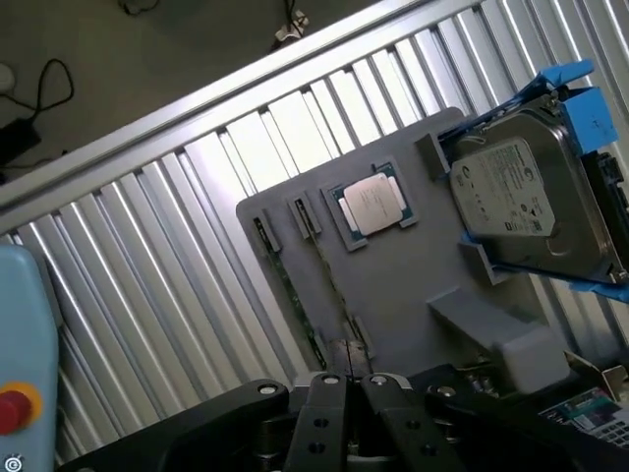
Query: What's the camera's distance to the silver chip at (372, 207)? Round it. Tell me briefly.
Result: 12 in from the camera.
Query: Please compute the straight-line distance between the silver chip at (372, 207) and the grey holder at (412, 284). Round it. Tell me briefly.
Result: Roughly 3 in.
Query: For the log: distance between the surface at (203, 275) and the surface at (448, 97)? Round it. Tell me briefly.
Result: Best guess: 10 in.
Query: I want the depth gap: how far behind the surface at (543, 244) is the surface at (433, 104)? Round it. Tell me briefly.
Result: The surface at (433, 104) sits 4 in further back.
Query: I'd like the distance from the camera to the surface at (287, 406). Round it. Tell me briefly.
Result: Close to 4 in.
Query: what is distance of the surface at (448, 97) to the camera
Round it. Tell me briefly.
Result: The camera is 13 in from the surface at (448, 97).
